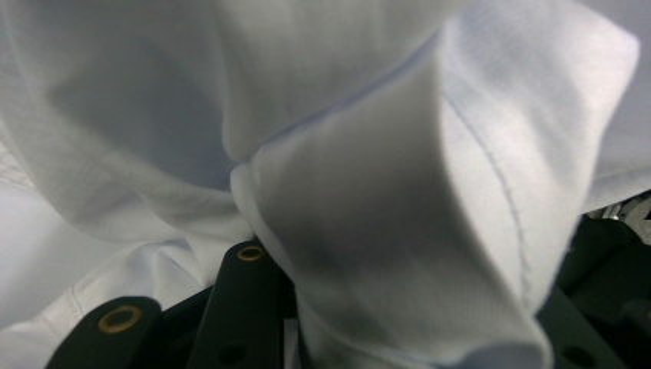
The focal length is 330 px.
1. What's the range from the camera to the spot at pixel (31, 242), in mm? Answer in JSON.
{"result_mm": 162}
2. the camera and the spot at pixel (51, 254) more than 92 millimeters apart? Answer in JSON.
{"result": true}
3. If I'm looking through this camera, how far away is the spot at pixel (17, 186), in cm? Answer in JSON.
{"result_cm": 15.7}
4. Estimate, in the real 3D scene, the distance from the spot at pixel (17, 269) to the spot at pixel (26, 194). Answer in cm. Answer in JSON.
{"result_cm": 3.6}
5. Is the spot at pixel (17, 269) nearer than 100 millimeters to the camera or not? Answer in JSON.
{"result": false}
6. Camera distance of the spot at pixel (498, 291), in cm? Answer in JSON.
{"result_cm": 6.0}
